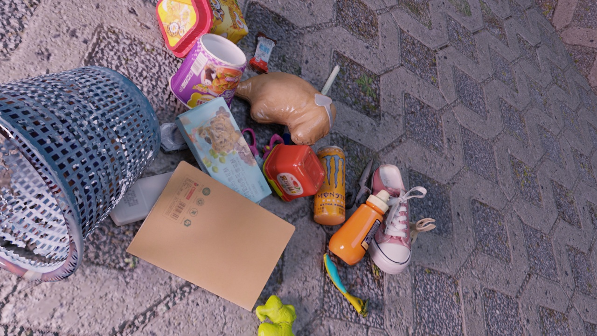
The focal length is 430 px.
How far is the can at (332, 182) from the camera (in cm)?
81.2
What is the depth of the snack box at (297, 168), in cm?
74.7
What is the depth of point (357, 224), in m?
0.747
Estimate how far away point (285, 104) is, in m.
0.758
